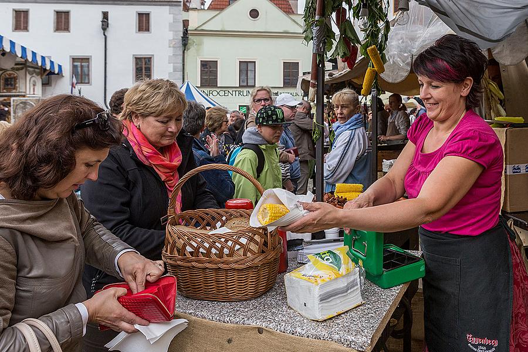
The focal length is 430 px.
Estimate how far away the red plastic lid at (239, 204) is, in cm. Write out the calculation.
Edges: (225, 204), (253, 205)
True span ≈ 13.5 cm
Apparent span = √((253 - 225)² + (205 - 204)²) = 28 px
Depth = focal length × true span / apparent span = 430 × 13.5 / 28 = 207.3 cm
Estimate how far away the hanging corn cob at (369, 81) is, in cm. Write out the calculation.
Edges: (372, 67), (364, 96)
True span ≈ 22.9 cm
Apparent span = √((372 - 364)² + (96 - 67)²) = 30 px
Depth = focal length × true span / apparent span = 430 × 22.9 / 30 = 328.2 cm
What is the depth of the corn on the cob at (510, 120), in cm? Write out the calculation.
Edges: (493, 119), (524, 120)
True span ≈ 26.1 cm
Apparent span = √((524 - 493)² + (120 - 119)²) = 31 px
Depth = focal length × true span / apparent span = 430 × 26.1 / 31 = 362.0 cm
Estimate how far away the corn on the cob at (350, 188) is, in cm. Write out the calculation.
Edges: (335, 188), (363, 188)
True span ≈ 19.9 cm
Apparent span = 363 - 335 = 28 px
Depth = focal length × true span / apparent span = 430 × 19.9 / 28 = 305.6 cm
